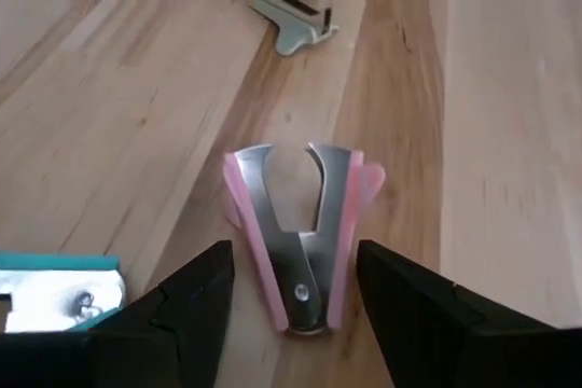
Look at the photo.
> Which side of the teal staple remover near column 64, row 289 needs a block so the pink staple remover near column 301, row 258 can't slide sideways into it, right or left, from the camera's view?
Right.
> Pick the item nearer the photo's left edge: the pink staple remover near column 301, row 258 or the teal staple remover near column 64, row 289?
The teal staple remover.
